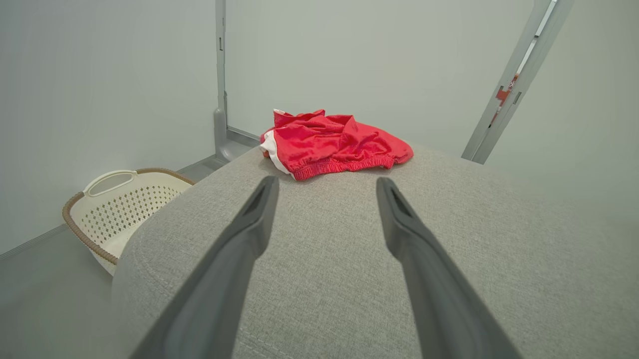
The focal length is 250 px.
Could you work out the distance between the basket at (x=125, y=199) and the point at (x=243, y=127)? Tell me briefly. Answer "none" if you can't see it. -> Close to 23.1 inches.
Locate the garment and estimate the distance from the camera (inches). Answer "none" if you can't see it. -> (x=334, y=145), 15.5 inches
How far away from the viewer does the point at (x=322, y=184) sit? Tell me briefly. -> Close to 13.0 inches.
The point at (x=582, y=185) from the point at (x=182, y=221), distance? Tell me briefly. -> They're about 39.9 inches apart.
